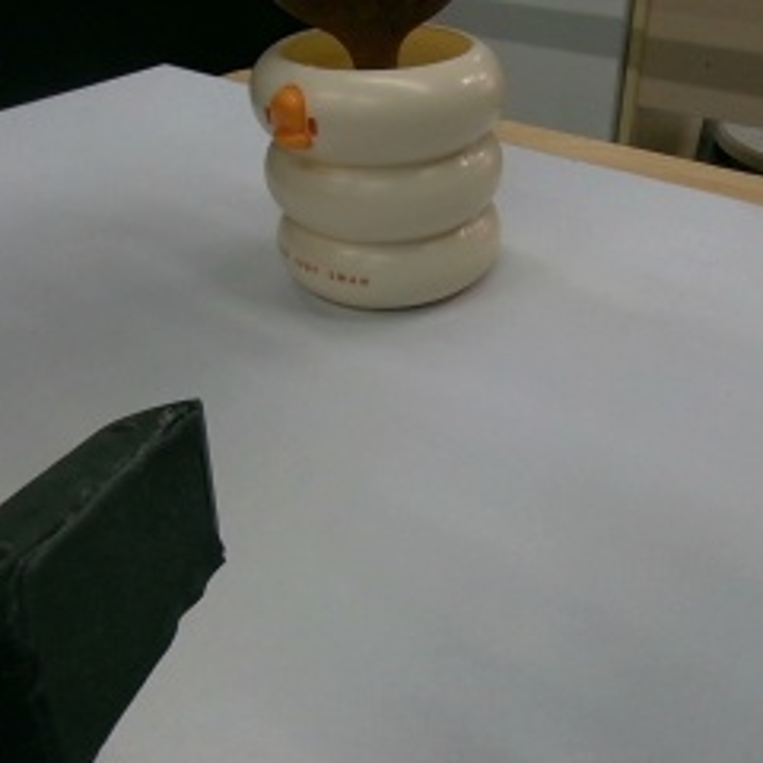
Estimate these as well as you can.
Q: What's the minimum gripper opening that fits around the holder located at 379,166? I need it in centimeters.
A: 9.6cm, roughly.
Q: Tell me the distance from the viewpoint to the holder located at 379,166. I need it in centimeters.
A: It's 26.1cm away.
